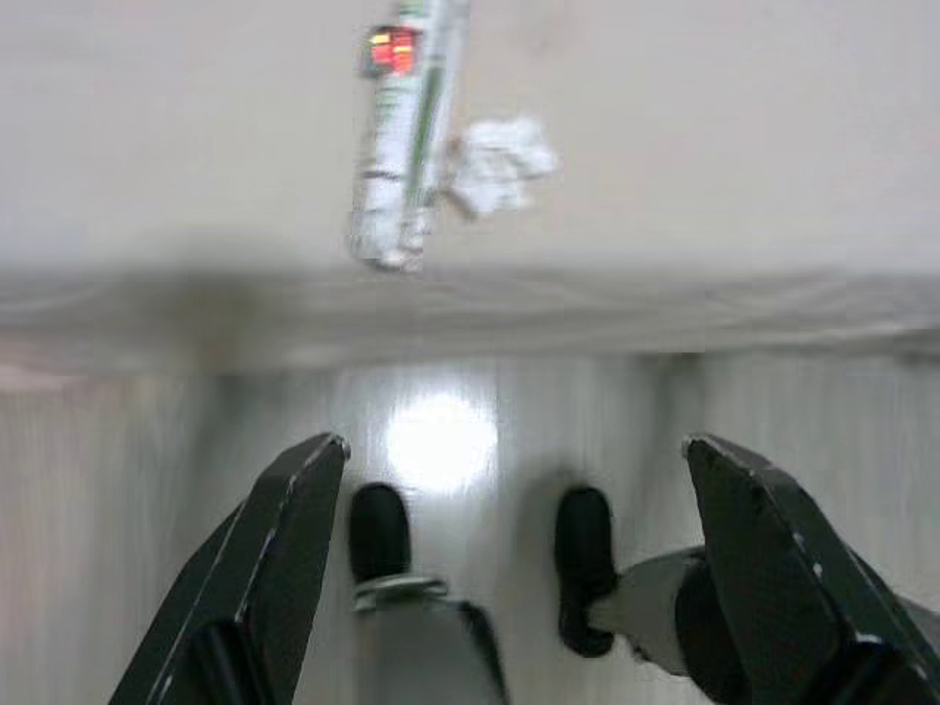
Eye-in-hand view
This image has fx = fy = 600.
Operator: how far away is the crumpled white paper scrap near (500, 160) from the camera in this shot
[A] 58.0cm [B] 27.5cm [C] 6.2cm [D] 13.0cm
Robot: [B]
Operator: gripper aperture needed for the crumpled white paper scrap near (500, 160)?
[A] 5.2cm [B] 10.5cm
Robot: [A]
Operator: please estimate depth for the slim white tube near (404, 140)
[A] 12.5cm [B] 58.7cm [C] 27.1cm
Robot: [C]
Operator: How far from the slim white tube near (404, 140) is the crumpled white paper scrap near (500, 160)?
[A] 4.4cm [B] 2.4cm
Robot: [A]
